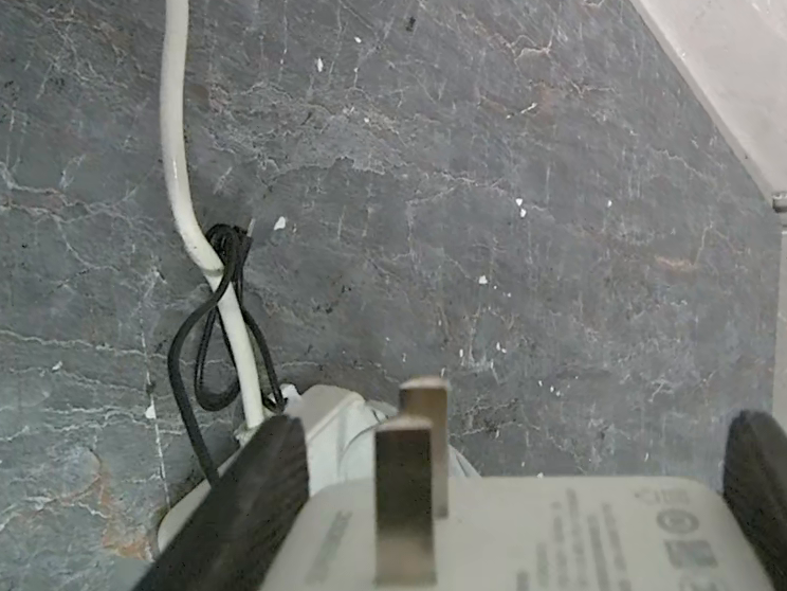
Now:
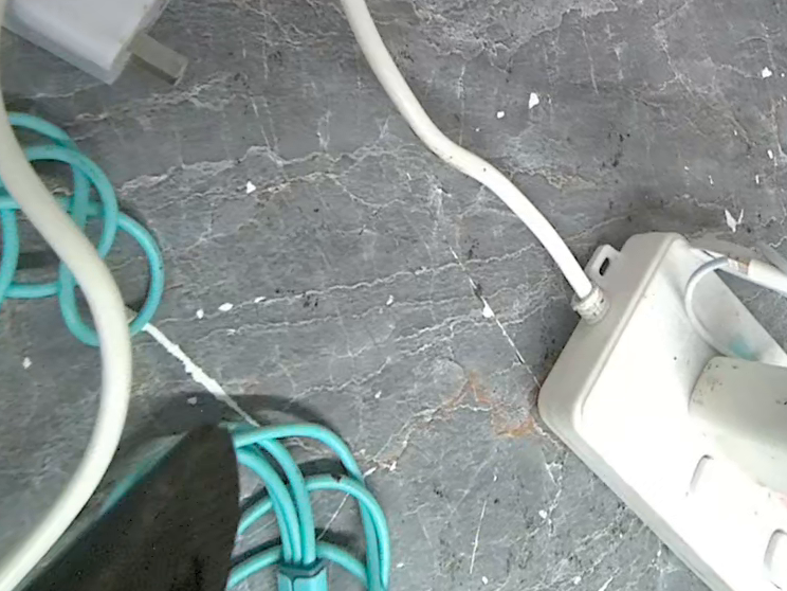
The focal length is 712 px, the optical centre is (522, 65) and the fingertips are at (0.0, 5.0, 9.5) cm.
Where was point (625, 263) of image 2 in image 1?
[302, 407]
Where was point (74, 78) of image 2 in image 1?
out of view
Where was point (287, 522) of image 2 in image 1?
out of view
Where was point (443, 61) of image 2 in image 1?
[214, 155]
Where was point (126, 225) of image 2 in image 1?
out of view
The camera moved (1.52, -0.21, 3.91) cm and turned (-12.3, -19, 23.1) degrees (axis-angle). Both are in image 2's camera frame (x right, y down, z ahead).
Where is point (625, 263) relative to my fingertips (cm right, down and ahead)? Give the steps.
Match in image 1: (302, 407)
Lens distortion: small, but non-square pixels can throw off triangulation
Depth ≈ 27.7 cm
Right of the camera ≈ 4.0 cm
Down from the camera ≈ 7.2 cm
Offset = (right, down, depth) - fingertips = (4.0, 7.2, 27.7) - (0.0, 5.0, 9.5) = (4.0, 2.2, 18.2) cm
Would the fingertips close on that exact spot? no
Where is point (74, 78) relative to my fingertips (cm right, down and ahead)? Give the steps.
Match in image 1: out of view, so can't triangulate
Depth ≈ 21.5 cm
Right of the camera = (x - centre x) · depth / focal length = (74 - 522) · 21.5 / 712 = -13.5 cm
Down from the camera = (y - centre y) · depth / focal length = (78 - 65) · 21.5 / 712 = 0.4 cm
Offset = (right, down, depth) - fingertips = (-13.5, 0.4, 21.5) - (0.0, 5.0, 9.5) = (-13.5, -4.6, 12.0) cm
Would the fingertips close on that exact spot? no
